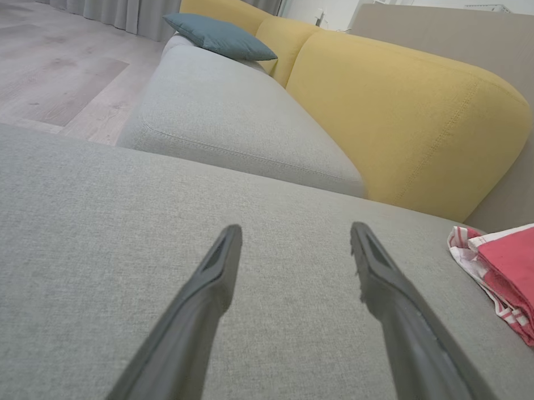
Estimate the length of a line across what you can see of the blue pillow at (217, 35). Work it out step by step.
Actual span ≈ 67.0 cm
Opposite edges: (163, 16), (277, 58)
Span in the image = √((277 − 163)² + (58 − 16)²) = 121 px
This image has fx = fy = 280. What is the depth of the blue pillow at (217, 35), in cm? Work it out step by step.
Depth = focal length × actual span ÷ span in the image = 280 × 67.0 ÷ 121 = 155.0 cm
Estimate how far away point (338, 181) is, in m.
0.674
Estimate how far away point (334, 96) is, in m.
1.029
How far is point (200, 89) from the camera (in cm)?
70.0
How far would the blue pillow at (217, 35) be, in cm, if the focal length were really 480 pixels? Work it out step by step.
Depth = focal length × actual span ÷ span in the image = 480 × 67.0 ÷ 121 = 265.8 cm
